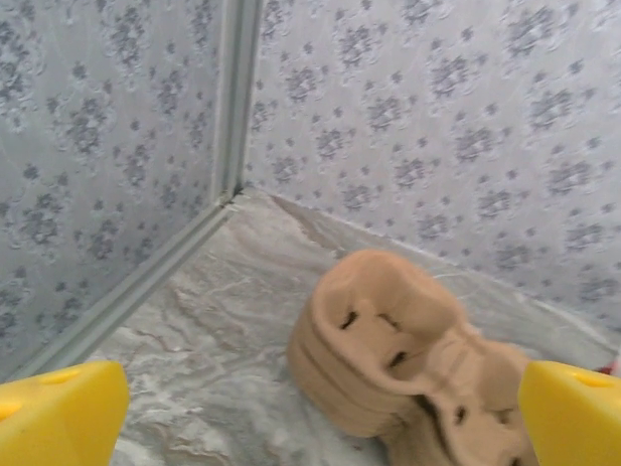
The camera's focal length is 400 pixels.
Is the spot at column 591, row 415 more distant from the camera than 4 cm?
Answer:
yes
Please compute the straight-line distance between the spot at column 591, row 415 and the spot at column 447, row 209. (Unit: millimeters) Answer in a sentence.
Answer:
Between the spot at column 591, row 415 and the spot at column 447, row 209, the distance is 492 mm.
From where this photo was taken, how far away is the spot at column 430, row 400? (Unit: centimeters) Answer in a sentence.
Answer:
The depth of the spot at column 430, row 400 is 24.1 cm.
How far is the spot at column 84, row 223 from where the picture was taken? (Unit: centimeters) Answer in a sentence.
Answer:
From the lens, the spot at column 84, row 223 is about 38.1 cm away.
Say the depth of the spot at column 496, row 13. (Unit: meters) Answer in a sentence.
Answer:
The spot at column 496, row 13 is at a depth of 0.404 m.
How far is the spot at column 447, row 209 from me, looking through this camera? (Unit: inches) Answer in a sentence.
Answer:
The spot at column 447, row 209 has a depth from the camera of 21.1 in.
